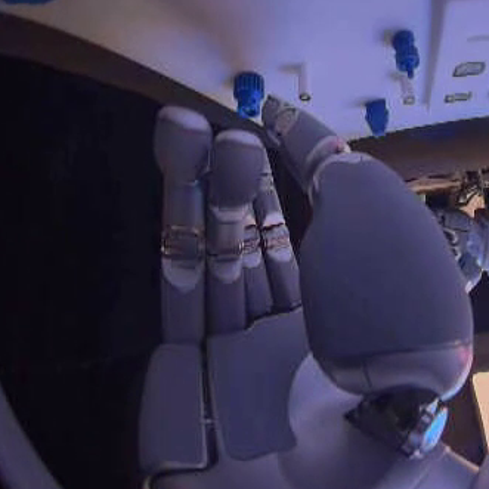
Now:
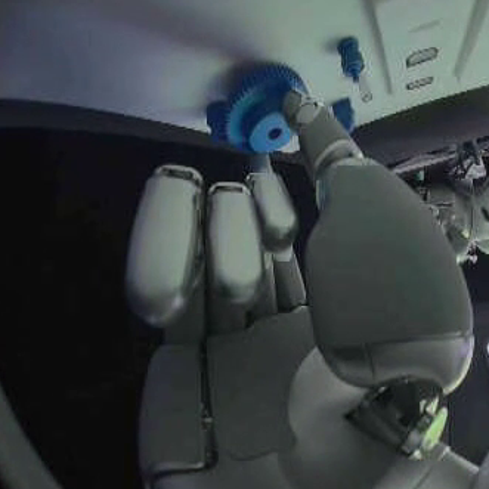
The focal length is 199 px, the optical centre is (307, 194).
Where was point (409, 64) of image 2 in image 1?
[456, 74]
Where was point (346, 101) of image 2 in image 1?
[383, 101]
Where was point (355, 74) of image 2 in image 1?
[410, 69]
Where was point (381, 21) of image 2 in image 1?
[446, 21]
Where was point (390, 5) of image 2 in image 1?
[460, 6]
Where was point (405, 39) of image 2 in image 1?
[461, 46]
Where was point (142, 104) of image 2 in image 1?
[166, 55]
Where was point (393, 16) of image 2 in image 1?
[458, 20]
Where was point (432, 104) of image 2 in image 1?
[459, 123]
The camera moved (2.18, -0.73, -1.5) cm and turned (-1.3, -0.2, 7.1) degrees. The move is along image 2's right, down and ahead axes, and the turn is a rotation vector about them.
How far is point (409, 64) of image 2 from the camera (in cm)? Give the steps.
Match in image 1: (456, 74)
Lens distortion: too large to triangulate
Depth by eye ≈ 11.8 cm
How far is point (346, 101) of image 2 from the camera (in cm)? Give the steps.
Match in image 1: (383, 101)
Lens distortion: too large to triangulate
Depth by eye ≈ 17.1 cm
